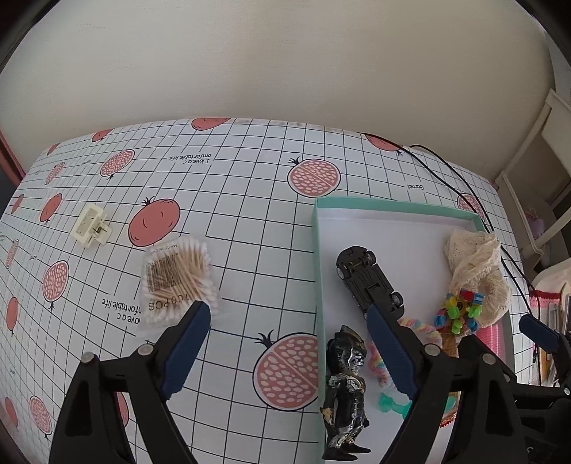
<question>depth of the teal tray seen at [318, 270]
Roughly is fine. Tell me briefly.</question>
<answer>Depth: 0.19 m.</answer>
<question>Would you say the black figurine seen at [345, 387] lies more than 0.21 m from where the camera is? Return a boolean.</question>
<answer>false</answer>
<question>What depth would a depth sensor at the camera report for point [175, 295]? Roughly is fine. Tell me briefly.</question>
<answer>Depth: 0.16 m.</answer>
